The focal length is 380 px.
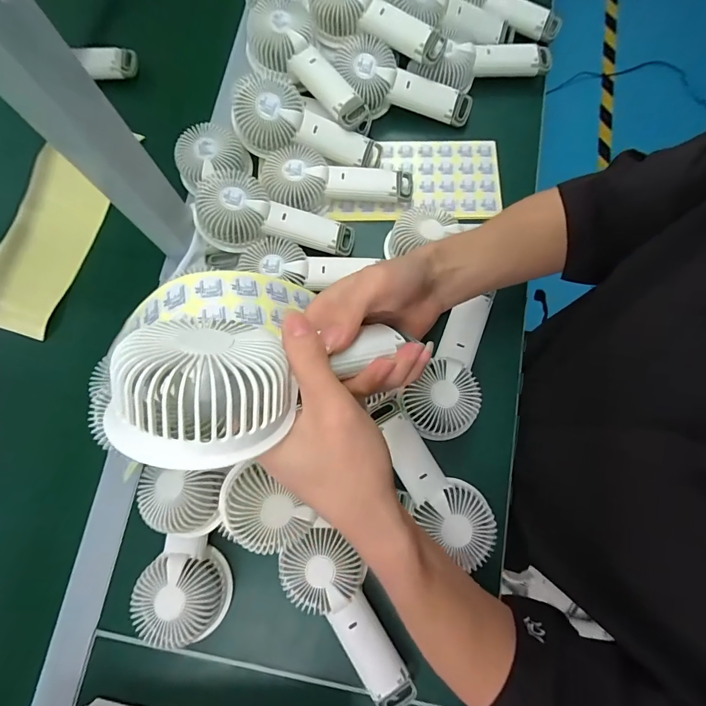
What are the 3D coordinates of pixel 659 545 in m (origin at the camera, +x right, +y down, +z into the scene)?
(0.177, 0.111, 0.220)

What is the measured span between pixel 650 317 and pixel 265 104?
17.24 inches

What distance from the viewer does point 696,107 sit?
127.2 cm

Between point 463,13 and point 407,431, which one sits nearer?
point 407,431

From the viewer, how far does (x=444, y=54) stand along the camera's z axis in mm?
487

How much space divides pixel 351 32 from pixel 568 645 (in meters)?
0.655

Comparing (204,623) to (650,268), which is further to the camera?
(204,623)

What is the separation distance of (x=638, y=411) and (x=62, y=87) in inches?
16.83

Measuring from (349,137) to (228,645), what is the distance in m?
0.577

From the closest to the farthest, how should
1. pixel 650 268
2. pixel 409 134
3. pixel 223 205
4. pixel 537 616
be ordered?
pixel 650 268 < pixel 537 616 < pixel 223 205 < pixel 409 134

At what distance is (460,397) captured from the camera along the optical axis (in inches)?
15.68

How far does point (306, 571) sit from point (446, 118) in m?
0.554

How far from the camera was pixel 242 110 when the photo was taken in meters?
0.443

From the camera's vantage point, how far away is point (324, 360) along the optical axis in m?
0.202

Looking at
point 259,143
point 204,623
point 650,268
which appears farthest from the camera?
point 259,143

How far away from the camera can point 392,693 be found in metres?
0.354

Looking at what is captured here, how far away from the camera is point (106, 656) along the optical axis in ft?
1.248

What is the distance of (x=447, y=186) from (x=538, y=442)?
326 millimetres

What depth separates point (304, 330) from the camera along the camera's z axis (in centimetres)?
20.7

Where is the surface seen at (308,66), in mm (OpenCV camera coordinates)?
(-52, -338, 451)

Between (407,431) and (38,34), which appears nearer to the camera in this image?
(38,34)

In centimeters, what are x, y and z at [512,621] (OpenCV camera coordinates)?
(12.3, 20.7, 29.5)

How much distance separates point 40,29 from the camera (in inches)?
9.12
